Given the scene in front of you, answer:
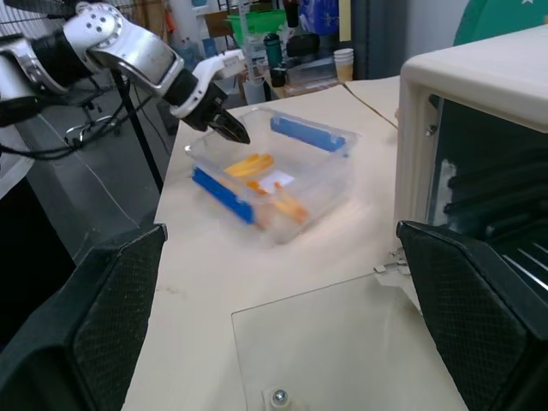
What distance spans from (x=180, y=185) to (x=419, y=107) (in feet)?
1.20

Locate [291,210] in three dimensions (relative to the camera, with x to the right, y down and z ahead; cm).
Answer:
(2.3, 0.6, 34.4)

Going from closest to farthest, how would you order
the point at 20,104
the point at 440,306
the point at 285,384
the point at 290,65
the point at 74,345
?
the point at 74,345, the point at 440,306, the point at 285,384, the point at 20,104, the point at 290,65

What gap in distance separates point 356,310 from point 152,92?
0.31 m

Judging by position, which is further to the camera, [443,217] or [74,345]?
[443,217]

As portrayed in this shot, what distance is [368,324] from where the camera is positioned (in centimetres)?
25.5

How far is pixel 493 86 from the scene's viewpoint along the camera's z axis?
147 mm

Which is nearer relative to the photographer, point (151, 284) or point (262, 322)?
point (151, 284)

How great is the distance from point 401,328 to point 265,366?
0.337ft

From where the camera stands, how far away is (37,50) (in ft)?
1.15

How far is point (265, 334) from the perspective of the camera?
0.869ft

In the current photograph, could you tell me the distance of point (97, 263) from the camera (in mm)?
69

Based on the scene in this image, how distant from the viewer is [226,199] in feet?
1.34

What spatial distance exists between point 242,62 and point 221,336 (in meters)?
0.33

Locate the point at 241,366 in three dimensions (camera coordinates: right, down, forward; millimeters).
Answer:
(-20, 119, 246)

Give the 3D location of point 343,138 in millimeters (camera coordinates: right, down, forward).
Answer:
(84, -73, 376)

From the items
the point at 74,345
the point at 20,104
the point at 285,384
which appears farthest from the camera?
the point at 20,104

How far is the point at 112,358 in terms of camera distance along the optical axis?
0.07 metres

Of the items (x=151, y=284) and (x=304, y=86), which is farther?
(x=304, y=86)

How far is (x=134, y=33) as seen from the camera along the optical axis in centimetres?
35.6

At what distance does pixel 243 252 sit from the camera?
0.36 m

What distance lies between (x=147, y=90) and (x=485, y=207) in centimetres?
34.4

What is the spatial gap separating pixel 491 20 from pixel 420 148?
267mm
